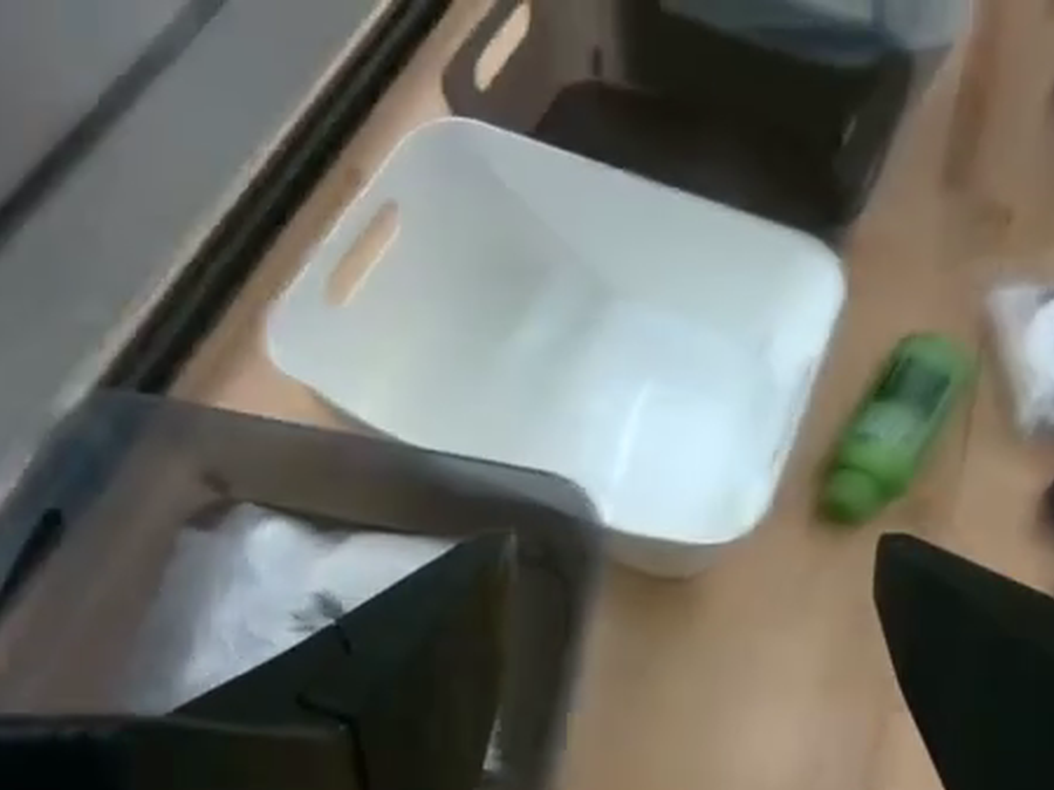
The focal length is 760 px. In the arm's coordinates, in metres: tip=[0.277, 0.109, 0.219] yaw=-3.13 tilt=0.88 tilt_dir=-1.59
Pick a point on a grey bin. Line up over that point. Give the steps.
Grey bin: pixel (43, 643)
Spot straight below the gripper: (638, 755)
Offset right in the image ≈ -0.227 m
Offset up in the image ≈ 0.035 m
Image right, in the arm's axes = (cos(yaw), sin(yaw)) = (cos(-3.13), sin(-3.13)) = (-1.000, -0.012)
Image up, in the arm's axes = (-sin(yaw), cos(yaw)) = (0.012, -1.000)
Move = offset right × image right + offset up × image up = -0.227 × (-1.000, -0.012) + 0.035 × (0.012, -1.000) = (0.227, -0.032) m
Goal = tip + move = (0.277, 0.109) + (0.227, -0.032) = (0.504, 0.077) m
Distance to move = √(0.227² + (-0.032)²) = 0.229 m
Already lined up (within 0.02 m)? 0.229 ≥ 0.02, so no
